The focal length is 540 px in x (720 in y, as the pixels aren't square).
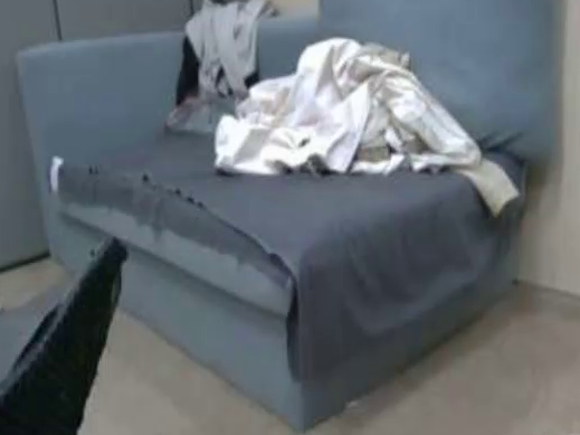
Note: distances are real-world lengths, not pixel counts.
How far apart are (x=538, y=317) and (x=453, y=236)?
317mm

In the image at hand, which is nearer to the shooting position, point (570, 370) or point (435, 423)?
point (435, 423)

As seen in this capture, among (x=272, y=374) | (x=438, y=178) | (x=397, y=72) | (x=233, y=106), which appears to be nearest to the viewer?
(x=272, y=374)

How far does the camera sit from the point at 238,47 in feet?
5.755

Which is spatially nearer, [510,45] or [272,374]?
[272,374]

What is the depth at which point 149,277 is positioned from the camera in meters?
1.277

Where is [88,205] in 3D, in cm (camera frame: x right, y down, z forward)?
(-52.5, -1.9, 144.6)

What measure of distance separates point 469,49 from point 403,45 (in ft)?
0.538

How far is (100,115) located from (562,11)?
4.419 ft

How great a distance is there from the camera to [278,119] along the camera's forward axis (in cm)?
127.5

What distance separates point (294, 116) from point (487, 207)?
44.8 cm

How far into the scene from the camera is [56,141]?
1714 mm

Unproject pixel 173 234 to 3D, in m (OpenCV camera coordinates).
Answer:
(-0.232, 0.029, 1.101)

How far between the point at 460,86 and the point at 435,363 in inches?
18.79

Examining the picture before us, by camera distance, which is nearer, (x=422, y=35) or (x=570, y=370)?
(x=570, y=370)

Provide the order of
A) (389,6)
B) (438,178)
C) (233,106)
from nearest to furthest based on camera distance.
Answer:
(438,178) < (389,6) < (233,106)

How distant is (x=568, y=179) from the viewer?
48.10 inches

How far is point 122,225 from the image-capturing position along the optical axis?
1.299m

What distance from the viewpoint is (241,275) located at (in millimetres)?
930

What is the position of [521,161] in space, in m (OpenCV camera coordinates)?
(0.524, -0.093, 1.212)

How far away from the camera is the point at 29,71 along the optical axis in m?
1.677

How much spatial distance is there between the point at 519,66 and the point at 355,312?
598 mm

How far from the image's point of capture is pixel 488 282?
118.4 centimetres
